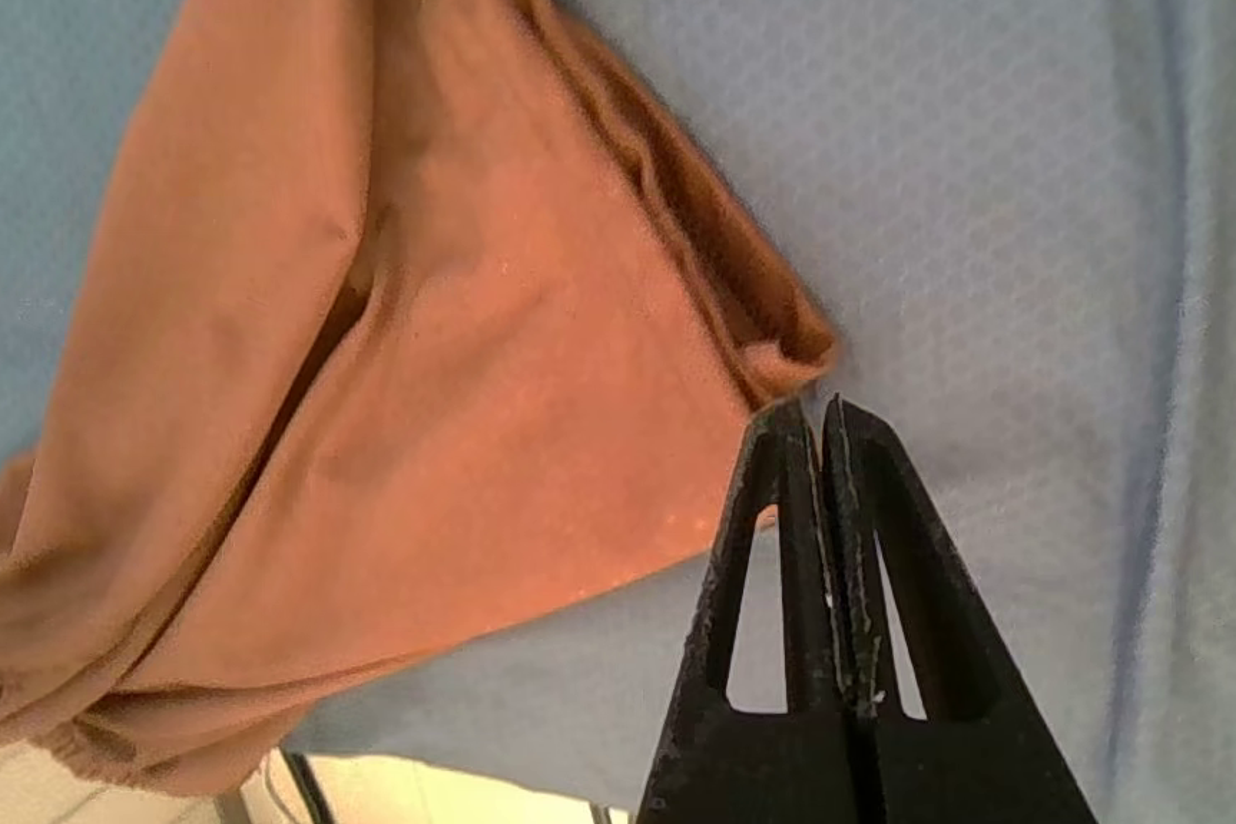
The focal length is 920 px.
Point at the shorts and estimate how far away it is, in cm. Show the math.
Position in the image: (387, 396)
Edges: (78, 306), (643, 575)
Size in pixels = √((643 - 78)² + (575 - 306)²) = 626 px
Physical size ≈ 22.3 cm
Depth = focal length · physical size / size in pixels = 920 · 22.3 / 626 = 32.8 cm
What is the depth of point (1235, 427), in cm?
25.7
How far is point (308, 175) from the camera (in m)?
0.297
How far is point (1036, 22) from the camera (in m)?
0.238
